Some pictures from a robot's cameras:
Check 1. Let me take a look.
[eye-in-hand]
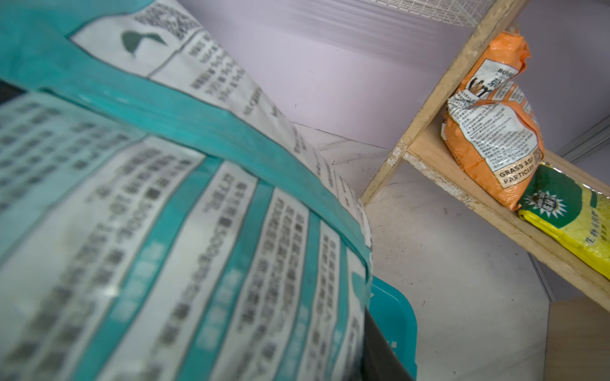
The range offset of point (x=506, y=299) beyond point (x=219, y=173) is 34.3 centimeters.
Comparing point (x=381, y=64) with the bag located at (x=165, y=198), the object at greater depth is point (x=381, y=64).
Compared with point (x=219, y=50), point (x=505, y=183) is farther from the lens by 13.7 centimeters.
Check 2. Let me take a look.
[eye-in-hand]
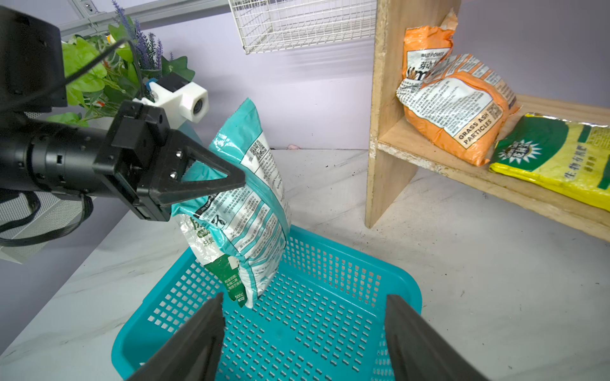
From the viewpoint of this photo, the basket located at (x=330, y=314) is 36.3 centimeters away.
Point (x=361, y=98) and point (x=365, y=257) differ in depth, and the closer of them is point (x=365, y=257).
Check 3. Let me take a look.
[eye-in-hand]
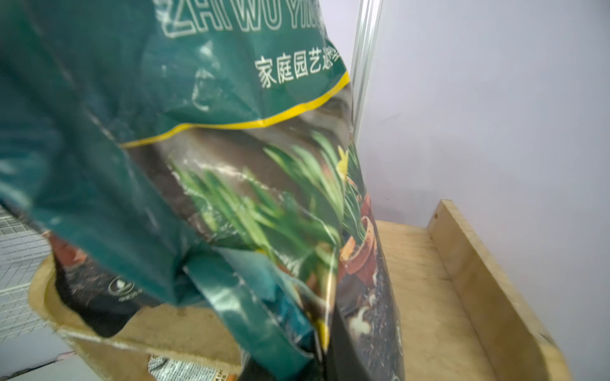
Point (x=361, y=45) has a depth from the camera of 44.7 centimeters.
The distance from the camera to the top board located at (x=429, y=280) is 24.7 centimeters.
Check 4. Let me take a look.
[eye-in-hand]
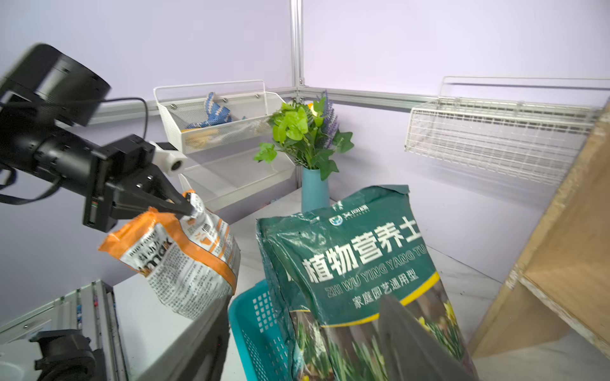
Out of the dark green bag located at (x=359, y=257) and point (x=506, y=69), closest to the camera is the dark green bag located at (x=359, y=257).
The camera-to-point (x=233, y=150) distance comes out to 70.0 centimeters.
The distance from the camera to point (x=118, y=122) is 49.9 centimeters.
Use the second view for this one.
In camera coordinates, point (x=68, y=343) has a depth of 41.5 centimeters.
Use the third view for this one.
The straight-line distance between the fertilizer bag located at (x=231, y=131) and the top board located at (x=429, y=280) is 27.2 centimeters.
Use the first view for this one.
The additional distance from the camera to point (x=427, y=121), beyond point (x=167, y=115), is 17.0 centimeters.
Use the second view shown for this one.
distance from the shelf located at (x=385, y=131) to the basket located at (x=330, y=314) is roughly 28.9 centimeters
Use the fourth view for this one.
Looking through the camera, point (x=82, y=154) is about 23.8 centimeters away.
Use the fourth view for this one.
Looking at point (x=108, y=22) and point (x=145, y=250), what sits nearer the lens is point (x=145, y=250).
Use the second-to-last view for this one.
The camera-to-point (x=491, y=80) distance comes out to 26.6 centimeters.
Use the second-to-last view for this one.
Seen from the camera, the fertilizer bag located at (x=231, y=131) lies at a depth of 7.1 centimeters.
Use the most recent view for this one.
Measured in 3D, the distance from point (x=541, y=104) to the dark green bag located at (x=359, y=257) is 43.5 centimeters.
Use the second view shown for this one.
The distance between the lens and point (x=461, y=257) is 38.8 centimeters.
